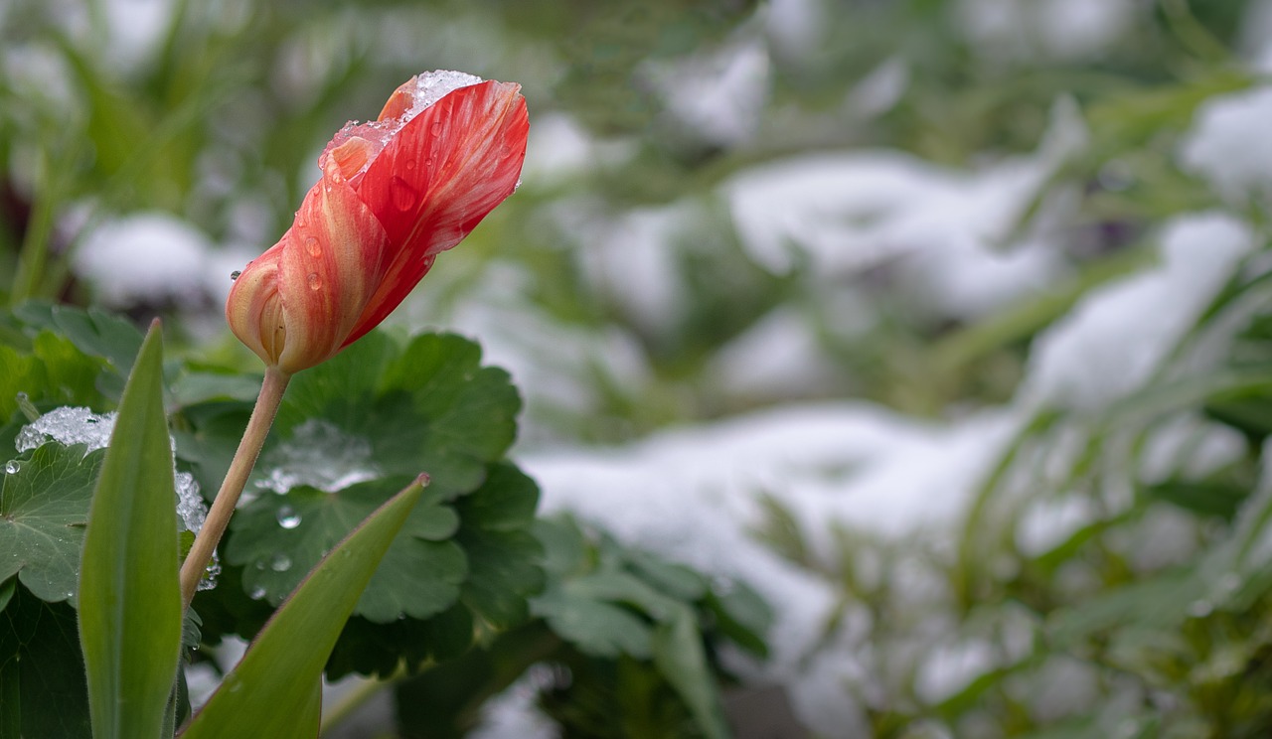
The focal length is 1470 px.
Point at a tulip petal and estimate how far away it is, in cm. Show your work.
Pixel: (441, 184)
Endpoints: (345, 344), (505, 84)
Apparent size = √((505 − 345)² + (344 − 84)²) = 305 px
True size ≈ 4.7 cm
Distance = focal length × true size / apparent size = 1470 × 4.7 / 305 = 22.7 cm
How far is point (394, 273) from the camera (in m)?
0.229
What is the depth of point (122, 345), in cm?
28.9
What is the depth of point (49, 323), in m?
0.288
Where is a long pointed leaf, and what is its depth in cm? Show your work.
Pixel: (302, 640)
Endpoints: (231, 737), (416, 482)
Apparent size = √((416 − 231)² + (737 − 482)²) = 315 px
True size ≈ 4.9 cm
Distance = focal length × true size / apparent size = 1470 × 4.9 / 315 = 22.9 cm
